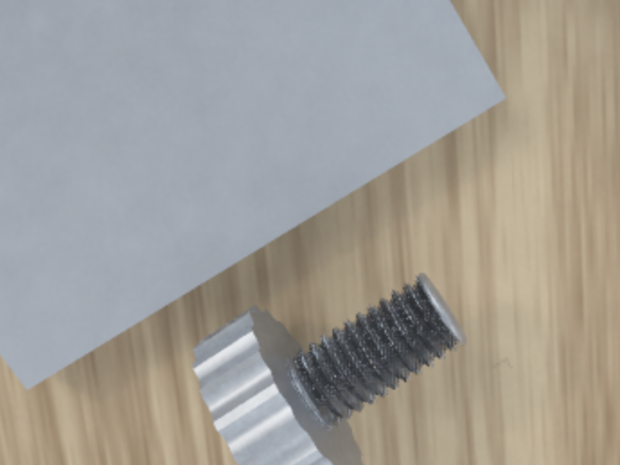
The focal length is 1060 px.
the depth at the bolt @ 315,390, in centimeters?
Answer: 18.9
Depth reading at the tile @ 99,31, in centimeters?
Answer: 18.6
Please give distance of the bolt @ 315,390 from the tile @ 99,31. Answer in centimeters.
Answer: 7.4
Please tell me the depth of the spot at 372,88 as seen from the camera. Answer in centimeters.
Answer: 19.0
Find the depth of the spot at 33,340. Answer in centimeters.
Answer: 20.1
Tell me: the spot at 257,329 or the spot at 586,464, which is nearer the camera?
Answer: spot at 257,329
